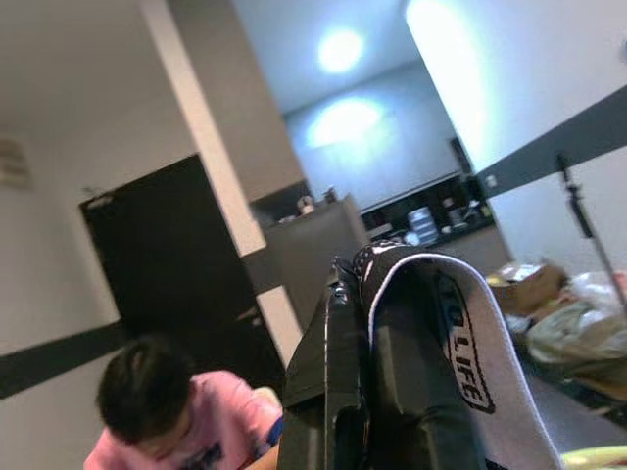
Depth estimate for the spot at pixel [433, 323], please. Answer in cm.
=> 8.5 centimeters
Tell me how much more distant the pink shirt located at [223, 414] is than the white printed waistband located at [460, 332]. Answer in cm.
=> 82.9 centimeters
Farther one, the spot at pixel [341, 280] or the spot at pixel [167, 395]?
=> the spot at pixel [167, 395]
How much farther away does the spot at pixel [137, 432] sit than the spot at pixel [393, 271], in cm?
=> 68.4 centimeters
